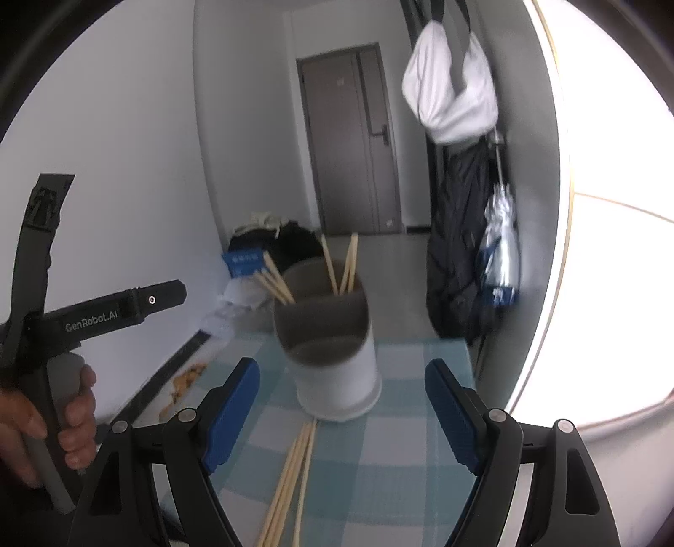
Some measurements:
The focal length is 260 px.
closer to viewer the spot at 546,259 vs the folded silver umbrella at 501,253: The spot at 546,259
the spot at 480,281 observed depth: 45.1 cm
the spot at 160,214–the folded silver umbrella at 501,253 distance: 129.3 cm
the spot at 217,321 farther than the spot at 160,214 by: 23.6 cm
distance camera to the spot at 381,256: 201.7 cm
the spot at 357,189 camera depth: 246.5 cm
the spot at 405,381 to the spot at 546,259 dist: 27.9 cm
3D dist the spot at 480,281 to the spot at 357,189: 225.4 cm
